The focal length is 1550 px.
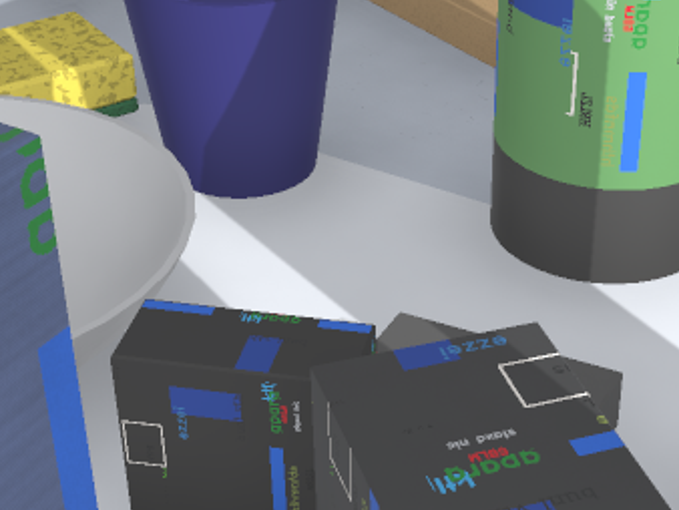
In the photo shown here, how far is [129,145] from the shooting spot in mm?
575

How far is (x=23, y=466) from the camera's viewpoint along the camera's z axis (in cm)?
27.1

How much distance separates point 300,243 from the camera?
0.597 meters

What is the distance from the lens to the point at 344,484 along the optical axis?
395 mm
